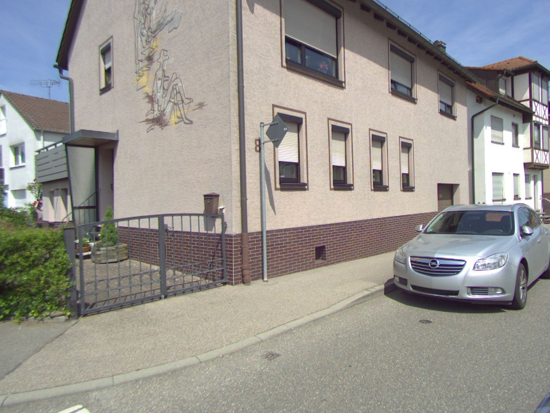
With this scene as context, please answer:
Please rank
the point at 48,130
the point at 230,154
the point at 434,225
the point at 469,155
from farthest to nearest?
the point at 48,130
the point at 469,155
the point at 434,225
the point at 230,154

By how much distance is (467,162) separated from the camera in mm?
15207

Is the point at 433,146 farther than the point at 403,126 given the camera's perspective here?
Yes

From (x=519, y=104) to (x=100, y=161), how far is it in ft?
67.1

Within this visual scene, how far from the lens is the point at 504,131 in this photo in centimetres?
1919

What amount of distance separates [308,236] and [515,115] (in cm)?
1881

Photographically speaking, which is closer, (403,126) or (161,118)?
(161,118)

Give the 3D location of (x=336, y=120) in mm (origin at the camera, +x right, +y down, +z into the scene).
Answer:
(1452, -1945, 8458)

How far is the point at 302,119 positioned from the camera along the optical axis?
7515 millimetres

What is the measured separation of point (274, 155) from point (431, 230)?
3.16 meters

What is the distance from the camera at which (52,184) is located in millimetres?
13700

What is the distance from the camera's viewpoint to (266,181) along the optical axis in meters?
6.81

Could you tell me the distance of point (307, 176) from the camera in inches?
300

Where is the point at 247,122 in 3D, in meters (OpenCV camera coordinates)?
(-0.48, -1.45, 6.51)

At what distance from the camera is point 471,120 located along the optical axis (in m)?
18.2

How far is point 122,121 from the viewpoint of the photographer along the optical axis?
931 cm

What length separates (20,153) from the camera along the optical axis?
72.7 feet

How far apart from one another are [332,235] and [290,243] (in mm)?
1406

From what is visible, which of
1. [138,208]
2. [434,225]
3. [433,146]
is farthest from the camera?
[433,146]

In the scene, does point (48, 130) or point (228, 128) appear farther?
point (48, 130)

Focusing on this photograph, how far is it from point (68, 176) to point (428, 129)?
11240 millimetres

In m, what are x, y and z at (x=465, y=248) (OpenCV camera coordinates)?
(2.72, 0.58, 5.15)

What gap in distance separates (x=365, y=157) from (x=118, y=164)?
6414 millimetres
